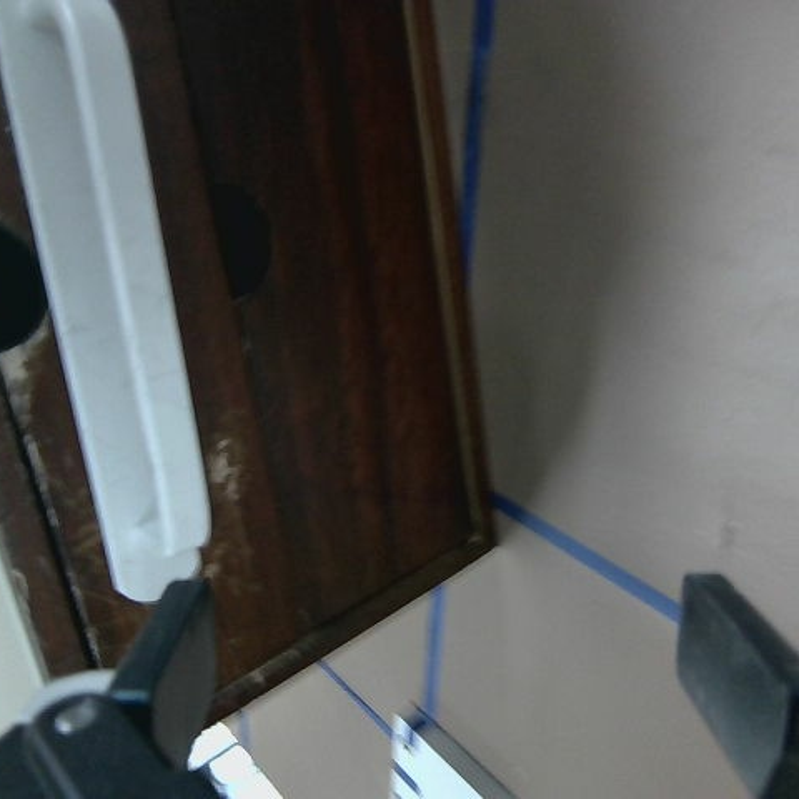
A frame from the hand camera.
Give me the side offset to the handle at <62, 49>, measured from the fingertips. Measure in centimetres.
Close to 10.0cm to the left.
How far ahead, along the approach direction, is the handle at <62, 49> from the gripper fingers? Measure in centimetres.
Something like 7.1cm.
